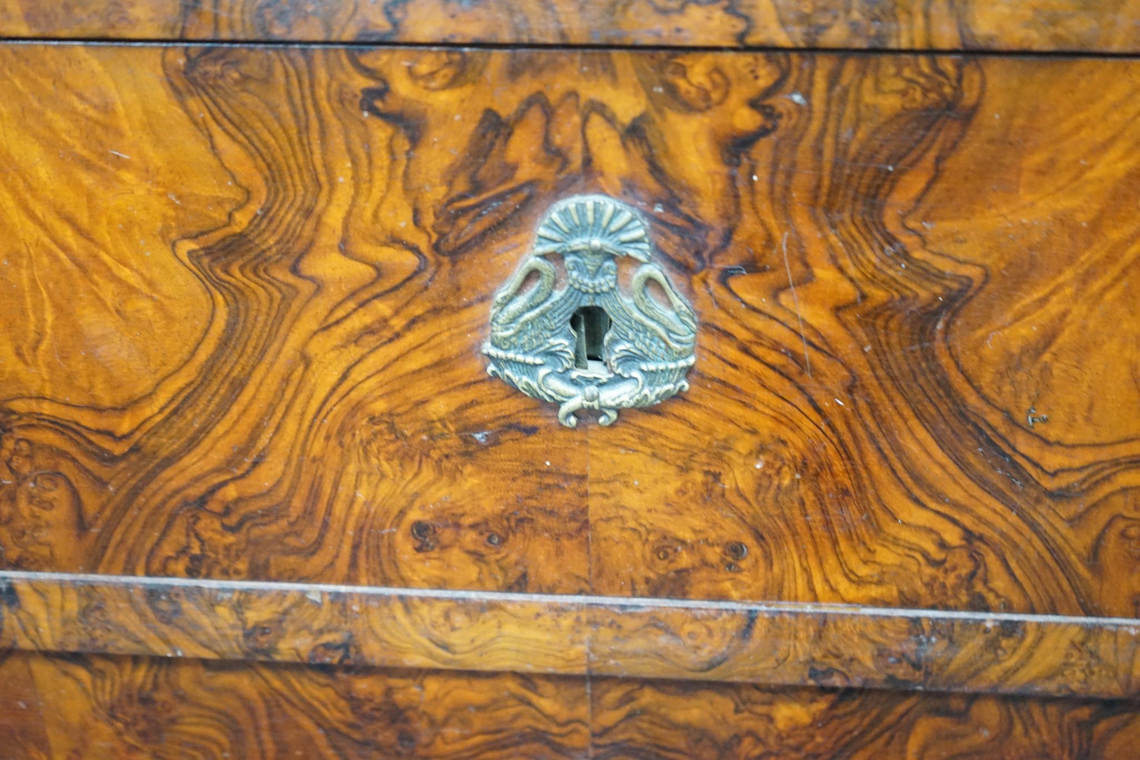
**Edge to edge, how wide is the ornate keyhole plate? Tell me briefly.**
Somewhere near 5.0 cm.

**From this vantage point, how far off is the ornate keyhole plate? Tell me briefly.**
Estimated at 39.9 cm.

